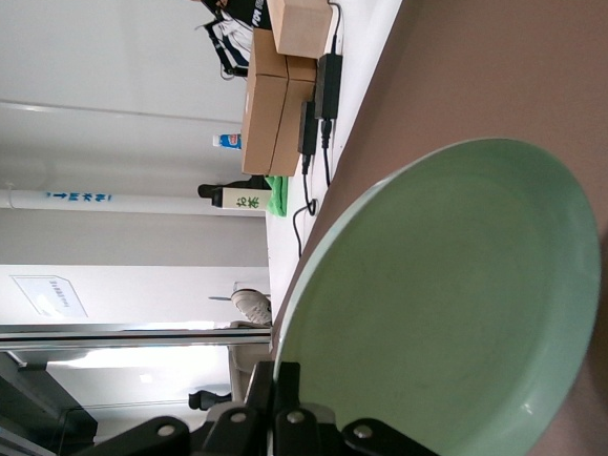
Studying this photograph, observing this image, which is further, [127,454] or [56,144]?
[56,144]

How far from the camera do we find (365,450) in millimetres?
101

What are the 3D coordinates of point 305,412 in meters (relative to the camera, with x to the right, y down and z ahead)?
(0.000, 0.055, 0.120)

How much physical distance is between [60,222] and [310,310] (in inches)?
122.02

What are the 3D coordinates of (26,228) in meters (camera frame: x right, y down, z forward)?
(-1.852, 0.004, 2.688)

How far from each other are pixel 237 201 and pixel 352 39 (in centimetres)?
75.6

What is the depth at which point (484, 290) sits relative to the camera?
196 millimetres

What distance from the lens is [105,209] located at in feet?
9.331

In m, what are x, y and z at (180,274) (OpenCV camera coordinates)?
(-0.882, 0.334, 2.889)

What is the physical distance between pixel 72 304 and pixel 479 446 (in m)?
3.275

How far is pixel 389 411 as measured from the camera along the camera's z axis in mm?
188

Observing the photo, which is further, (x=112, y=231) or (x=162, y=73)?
(x=112, y=231)

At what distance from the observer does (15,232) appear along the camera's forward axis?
104.38 inches

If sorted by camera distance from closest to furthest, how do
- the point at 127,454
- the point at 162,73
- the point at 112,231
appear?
the point at 127,454 < the point at 162,73 < the point at 112,231

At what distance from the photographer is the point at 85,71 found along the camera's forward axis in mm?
2328

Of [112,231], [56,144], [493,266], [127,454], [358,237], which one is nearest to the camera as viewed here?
[127,454]

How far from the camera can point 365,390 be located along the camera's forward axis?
183 millimetres

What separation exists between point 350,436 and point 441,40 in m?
0.365

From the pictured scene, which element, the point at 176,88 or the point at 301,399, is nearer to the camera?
the point at 301,399

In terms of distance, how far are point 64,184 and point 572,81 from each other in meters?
3.138

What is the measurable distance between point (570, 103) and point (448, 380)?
0.171 m

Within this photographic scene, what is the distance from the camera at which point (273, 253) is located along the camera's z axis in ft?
4.253

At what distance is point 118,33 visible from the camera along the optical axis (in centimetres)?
221.9
